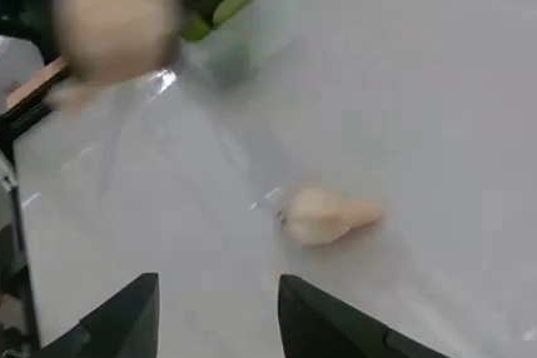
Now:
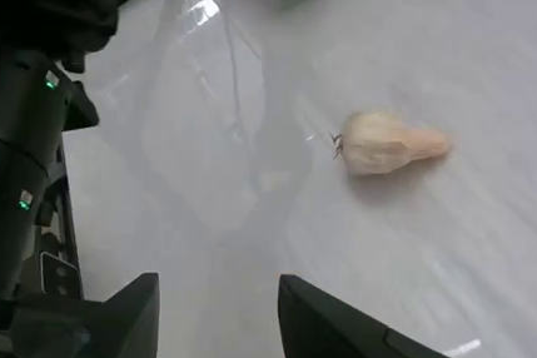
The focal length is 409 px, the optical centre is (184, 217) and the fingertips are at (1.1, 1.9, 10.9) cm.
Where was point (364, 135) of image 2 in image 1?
[305, 209]
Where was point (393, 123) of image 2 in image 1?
[328, 197]
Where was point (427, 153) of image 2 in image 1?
[362, 221]
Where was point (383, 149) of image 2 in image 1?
[323, 221]
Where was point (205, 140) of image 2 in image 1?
[167, 212]
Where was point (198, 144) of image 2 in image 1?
[160, 215]
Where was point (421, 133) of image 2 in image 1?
[354, 204]
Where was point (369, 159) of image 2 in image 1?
[312, 231]
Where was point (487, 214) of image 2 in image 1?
[425, 275]
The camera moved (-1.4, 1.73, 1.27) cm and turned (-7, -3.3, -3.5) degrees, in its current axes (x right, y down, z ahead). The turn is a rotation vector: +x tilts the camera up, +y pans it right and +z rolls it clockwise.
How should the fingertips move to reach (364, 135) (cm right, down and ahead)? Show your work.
In image 1: (305, 209)
Lens distortion: small
With the camera's turn undone = (305, 209) rotated by (7, 3.3, 3.5) degrees = (334, 166)
Parallax in y = 166 - 135 = 31 px
Pixels from centre = 166 - 217 = -51 px
Depth = (focal length * move down - pixels from centre * move ahead) / parallax = (409 * 1.73 - (-51) * 1.27) / 31 = (707.57 - (-64.77)) / 31 = 772.34 / 31 = 24.9 cm
Right of the camera = (x - centre x) * depth / focal length = (364 - 184) * 24.9 / 409 = 11.0 cm
Down from the camera = (y - centre y) * depth / focal length = (135 - 217) * 24.9 / 409 = -5.0 cm
From the fingertips = (right, down, depth) - fingertips = (11.0, -5.0, 24.9) - (1.1, 1.9, 10.9) = (9.9, -6.9, 14.0) cm
If I closed now, would that point be between the fingertips? no
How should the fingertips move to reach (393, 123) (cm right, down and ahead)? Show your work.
In image 1: (328, 197)
Lens distortion: small
With the camera's turn undone = (328, 197) rotated by (7, 3.3, 3.5) degrees = (360, 155)
Parallax in x = 360 - 393 = -33 px
Pixels from centre = 360 - 184 = 176 px
Depth = (focal length * move right - pixels from centre * move ahead) / parallax = (409 * (-1.4) - 176 * 1.27) / (-33) = (-572.6 - 223.52) / (-33) = -796.12 / (-33) = 24.1 cm
Right of the camera = (x - centre x) * depth / focal length = (393 - 184) * 24.1 / 409 = 12.3 cm
Down from the camera = (y - centre y) * depth / focal length = (123 - 217) * 24.1 / 409 = -5.5 cm
From the fingertips = (right, down, depth) - fingertips = (12.3, -5.5, 24.1) - (1.1, 1.9, 10.9) = (11.2, -7.4, 13.2) cm
If I closed now, would that point be between the fingertips? no
